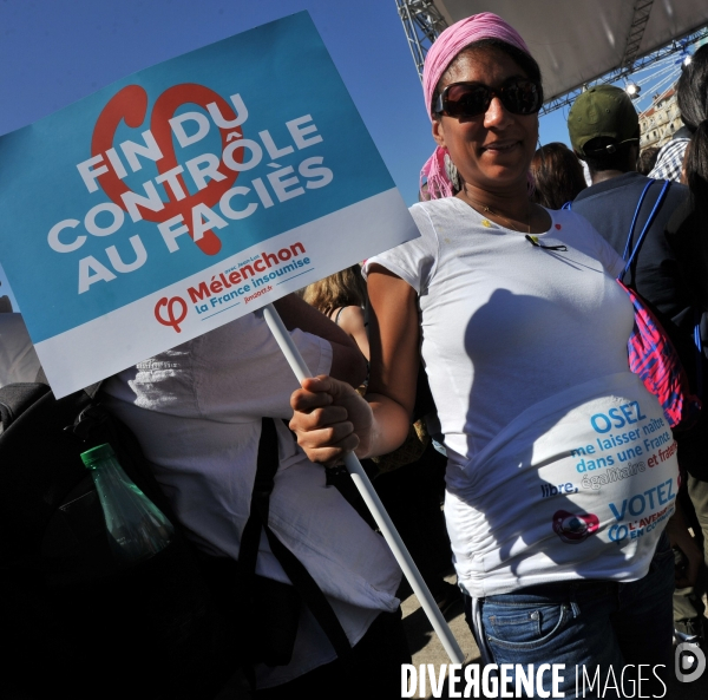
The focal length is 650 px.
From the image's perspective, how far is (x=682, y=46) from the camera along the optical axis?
14.2 metres

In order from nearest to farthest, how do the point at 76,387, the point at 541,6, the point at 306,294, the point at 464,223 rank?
the point at 76,387 → the point at 464,223 → the point at 306,294 → the point at 541,6

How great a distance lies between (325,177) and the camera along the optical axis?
45.2 inches

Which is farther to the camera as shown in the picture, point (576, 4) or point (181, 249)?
point (576, 4)

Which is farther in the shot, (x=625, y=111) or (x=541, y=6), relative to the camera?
(x=541, y=6)

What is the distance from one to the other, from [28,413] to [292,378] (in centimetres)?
48

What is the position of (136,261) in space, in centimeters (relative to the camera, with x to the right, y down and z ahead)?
(-37, -15, 111)

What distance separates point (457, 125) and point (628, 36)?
556 inches

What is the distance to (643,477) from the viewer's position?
119cm

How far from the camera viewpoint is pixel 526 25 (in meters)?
11.9

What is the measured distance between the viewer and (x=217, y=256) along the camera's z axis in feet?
3.69

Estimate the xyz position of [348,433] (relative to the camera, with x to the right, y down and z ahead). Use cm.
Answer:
(-1, 14, 106)

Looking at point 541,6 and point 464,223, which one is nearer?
point 464,223

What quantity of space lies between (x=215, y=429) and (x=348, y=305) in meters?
1.82

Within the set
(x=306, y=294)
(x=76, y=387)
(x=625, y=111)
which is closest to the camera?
(x=76, y=387)

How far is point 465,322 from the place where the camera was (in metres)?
1.21

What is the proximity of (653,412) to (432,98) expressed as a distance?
0.80 meters

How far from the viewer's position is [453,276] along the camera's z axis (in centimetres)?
124

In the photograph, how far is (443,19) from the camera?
11.5m

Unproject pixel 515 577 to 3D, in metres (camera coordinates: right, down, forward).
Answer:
(0.29, 0.42, 1.18)

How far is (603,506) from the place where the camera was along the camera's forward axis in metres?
1.16

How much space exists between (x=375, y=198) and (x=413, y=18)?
1166cm

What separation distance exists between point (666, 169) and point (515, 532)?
7.81 ft
